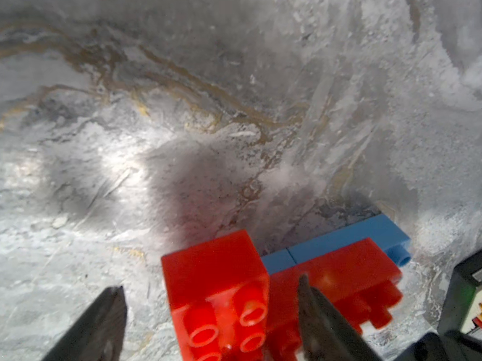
For the fingertips to be even with the blue brick at (360,231), the arm must advance 5.2 centimeters.
The lateral offset of the blue brick at (360,231) from the gripper fingertips is 7.9 centimeters to the right.
The distance separating the red brick at (216,299) from the fingertips is 0.2 centimeters.
